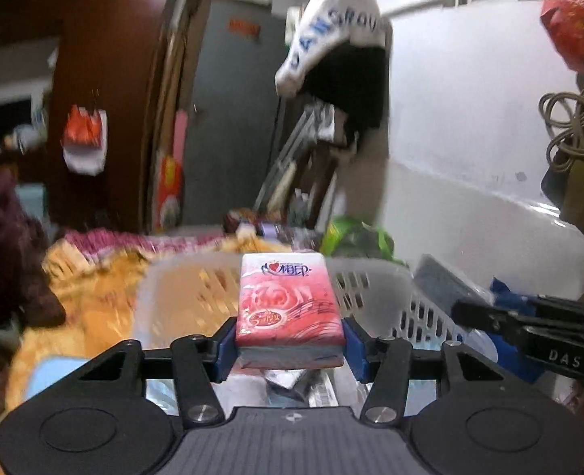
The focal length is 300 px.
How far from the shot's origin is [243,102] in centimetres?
238.5

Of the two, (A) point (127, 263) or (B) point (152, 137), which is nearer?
(A) point (127, 263)

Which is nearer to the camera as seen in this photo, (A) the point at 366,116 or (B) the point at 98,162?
(A) the point at 366,116

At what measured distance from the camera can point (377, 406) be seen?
0.060 meters

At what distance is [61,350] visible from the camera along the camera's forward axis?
527mm

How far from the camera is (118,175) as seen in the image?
193.3cm

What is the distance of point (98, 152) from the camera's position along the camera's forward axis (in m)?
1.764

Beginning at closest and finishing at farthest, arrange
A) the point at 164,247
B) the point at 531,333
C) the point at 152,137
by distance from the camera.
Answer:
the point at 531,333, the point at 164,247, the point at 152,137

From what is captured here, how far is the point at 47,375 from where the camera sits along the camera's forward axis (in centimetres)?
21.2

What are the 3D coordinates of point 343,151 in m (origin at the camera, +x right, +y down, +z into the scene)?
(0.239, -0.404, 1.358)

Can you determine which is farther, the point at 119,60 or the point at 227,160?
the point at 227,160

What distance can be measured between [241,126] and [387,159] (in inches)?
65.10

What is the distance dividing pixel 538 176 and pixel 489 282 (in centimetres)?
33.4

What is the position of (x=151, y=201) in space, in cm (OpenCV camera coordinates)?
(-113.1, -30.2, 224.0)

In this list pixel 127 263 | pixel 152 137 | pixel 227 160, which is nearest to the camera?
pixel 127 263

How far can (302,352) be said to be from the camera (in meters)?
0.132

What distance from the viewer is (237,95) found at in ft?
7.682

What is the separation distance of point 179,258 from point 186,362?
0.195 m

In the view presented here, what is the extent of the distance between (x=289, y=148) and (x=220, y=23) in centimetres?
137.3

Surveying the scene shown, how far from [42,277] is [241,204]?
2.143 meters

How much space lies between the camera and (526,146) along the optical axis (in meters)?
0.610

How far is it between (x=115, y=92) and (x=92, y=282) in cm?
162.6

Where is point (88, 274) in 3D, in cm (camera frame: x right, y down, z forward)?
(-66.0, 11.0, 81.0)
